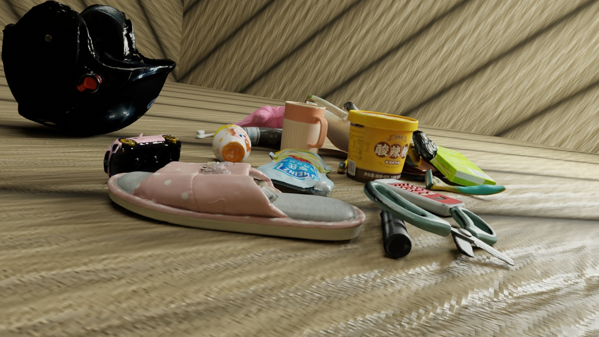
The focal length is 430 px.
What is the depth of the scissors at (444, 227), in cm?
49.0
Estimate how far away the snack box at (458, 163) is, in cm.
83.7
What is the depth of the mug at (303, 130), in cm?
86.7
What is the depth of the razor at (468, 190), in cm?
74.0
